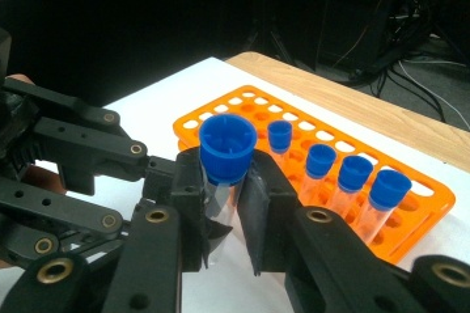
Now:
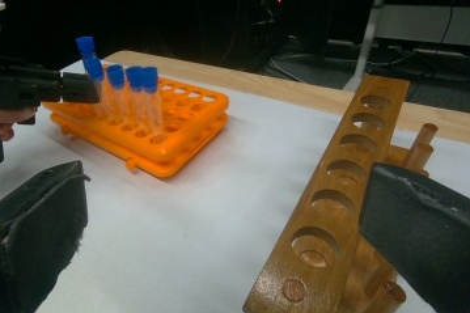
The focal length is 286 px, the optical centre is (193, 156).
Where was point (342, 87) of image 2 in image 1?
out of view
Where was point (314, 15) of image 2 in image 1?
out of view
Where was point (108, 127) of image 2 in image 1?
hidden
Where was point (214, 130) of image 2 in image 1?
[417, 234]
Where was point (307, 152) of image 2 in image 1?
out of view
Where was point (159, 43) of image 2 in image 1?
[270, 30]
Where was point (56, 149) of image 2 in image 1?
hidden
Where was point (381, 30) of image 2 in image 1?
out of view
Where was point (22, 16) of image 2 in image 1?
out of view
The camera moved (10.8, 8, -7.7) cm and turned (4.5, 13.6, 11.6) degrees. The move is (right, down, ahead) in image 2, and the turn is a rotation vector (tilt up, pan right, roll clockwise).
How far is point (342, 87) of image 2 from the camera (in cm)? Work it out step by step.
In image 1: out of view, so can't triangulate
Depth: about 158.0 cm
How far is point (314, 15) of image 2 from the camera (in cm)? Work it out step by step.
In image 1: out of view, so can't triangulate
Depth: about 157.5 cm
